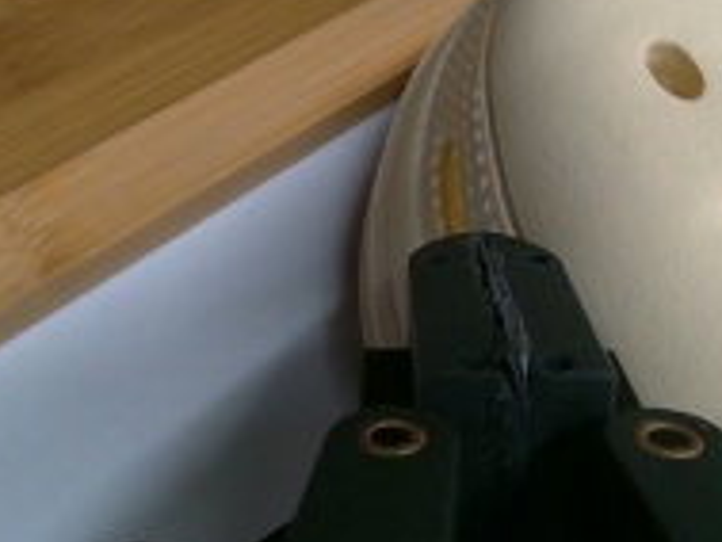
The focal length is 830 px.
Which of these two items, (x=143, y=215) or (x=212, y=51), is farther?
(x=212, y=51)

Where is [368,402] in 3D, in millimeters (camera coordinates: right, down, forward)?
(1, 13, 85)

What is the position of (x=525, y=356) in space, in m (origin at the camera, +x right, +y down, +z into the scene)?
(0.015, 0.008, 0.077)

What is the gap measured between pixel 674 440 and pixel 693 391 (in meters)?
0.017

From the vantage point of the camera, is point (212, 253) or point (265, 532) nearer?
point (265, 532)

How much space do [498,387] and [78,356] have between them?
0.093 meters

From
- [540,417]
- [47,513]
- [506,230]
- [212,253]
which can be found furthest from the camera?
[212,253]

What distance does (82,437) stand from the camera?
139mm

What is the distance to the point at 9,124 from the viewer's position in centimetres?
16.3

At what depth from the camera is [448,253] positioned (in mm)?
95

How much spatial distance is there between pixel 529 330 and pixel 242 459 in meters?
0.073

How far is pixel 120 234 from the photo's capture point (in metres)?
0.147

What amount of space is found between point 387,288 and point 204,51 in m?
0.083

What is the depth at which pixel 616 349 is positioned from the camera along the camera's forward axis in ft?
0.296

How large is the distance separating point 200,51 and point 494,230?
0.329 feet

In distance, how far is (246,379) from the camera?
0.479ft

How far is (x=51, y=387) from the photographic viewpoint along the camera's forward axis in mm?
143

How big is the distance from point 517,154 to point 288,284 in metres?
0.064

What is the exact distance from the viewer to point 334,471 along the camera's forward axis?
6.7 cm

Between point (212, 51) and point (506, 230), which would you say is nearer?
point (506, 230)

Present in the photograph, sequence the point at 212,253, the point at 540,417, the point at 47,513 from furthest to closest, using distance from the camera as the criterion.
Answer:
1. the point at 212,253
2. the point at 47,513
3. the point at 540,417

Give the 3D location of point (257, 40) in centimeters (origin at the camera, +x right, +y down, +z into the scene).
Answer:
(-2.2, -5.1, 18.1)

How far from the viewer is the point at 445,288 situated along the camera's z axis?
8.9 cm
